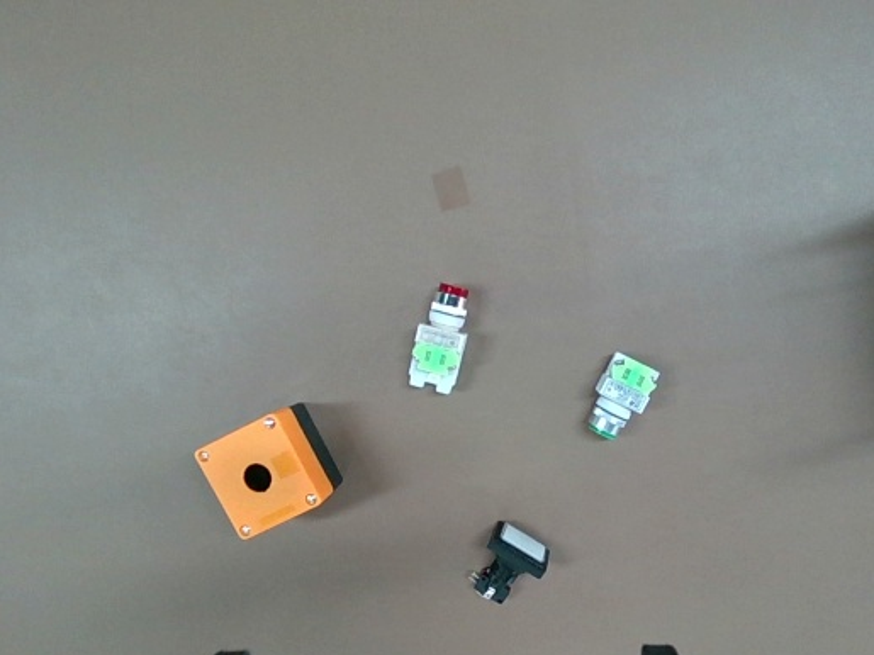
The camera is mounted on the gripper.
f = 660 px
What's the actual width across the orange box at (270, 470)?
8.8cm
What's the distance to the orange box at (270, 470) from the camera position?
48.7cm
